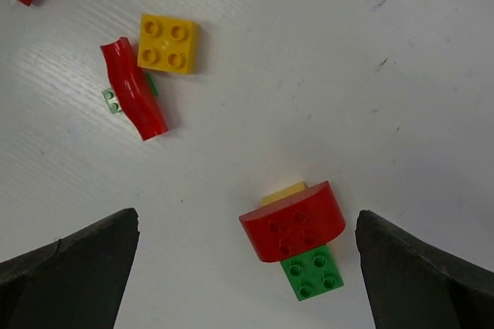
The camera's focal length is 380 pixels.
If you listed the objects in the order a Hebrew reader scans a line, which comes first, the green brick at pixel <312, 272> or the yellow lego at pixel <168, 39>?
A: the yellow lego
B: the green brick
B
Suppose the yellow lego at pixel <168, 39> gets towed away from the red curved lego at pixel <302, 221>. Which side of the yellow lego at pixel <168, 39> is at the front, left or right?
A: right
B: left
B
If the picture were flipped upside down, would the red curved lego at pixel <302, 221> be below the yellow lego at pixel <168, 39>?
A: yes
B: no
B
